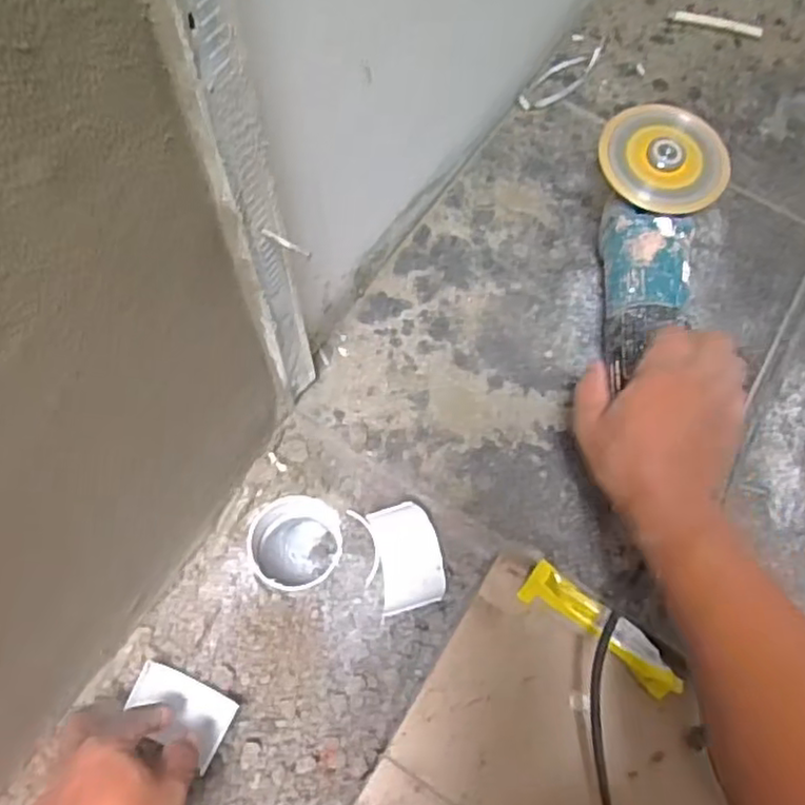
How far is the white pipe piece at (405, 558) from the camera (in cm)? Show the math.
Edges: (398, 504), (417, 608)
Real size: about 8.4 cm
Apparent size = sqrt((417 - 398)^2 + (608 - 504)^2) = 106 px
Focal length: about 710 px
Distance = focal length * real size / apparent size = 710 * 8.4 / 106 = 56.3 cm
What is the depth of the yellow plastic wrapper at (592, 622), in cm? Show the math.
Edges: (527, 576), (684, 690)
Real size: about 13.5 cm
Apparent size = sqrt((684 - 527)^2 + (690 - 576)^2) = 194 px
Distance = focal length * real size / apparent size = 710 * 13.5 / 194 = 49.4 cm
